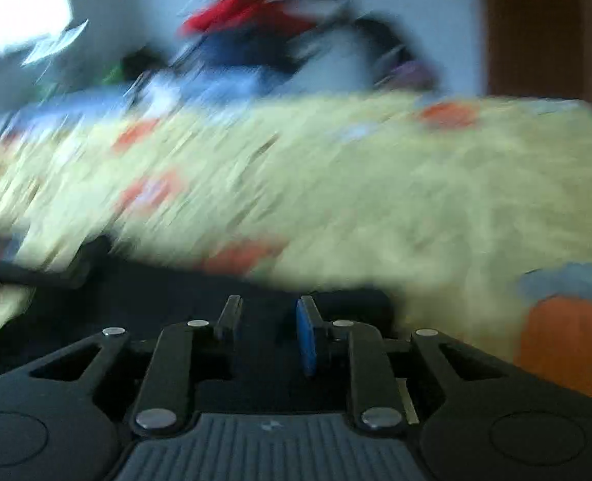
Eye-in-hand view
The z-distance from the camera to the pants located at <172, 288> is 0.2m.
The 3D distance between pixel <181, 173> and the pants located at <172, 288> comes to 0.3m.
Depth-wise, of pixel <69, 90> and pixel <257, 11>, the nearer is pixel <257, 11>.
When pixel <68, 67> and pixel <181, 173> are compared by distance to the camera, the closer is pixel <181, 173>.
